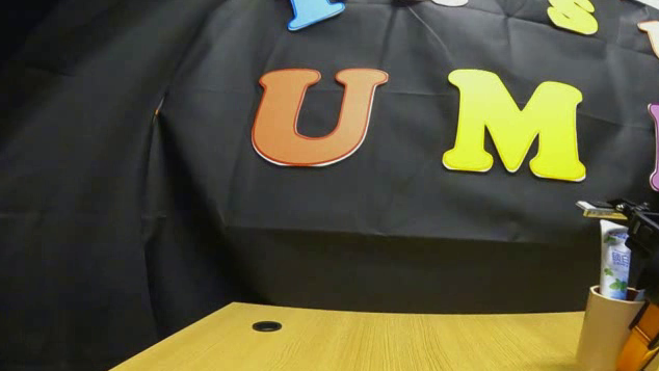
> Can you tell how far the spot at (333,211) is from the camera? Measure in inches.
26.8 inches.
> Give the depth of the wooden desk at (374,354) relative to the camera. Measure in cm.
Somewhere near 44.7 centimetres.
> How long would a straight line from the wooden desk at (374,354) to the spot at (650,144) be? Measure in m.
I get 0.951 metres.
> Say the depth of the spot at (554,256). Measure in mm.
600 millimetres, roughly.
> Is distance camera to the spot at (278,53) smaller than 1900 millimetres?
Yes.
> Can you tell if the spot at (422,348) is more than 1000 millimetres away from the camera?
No.
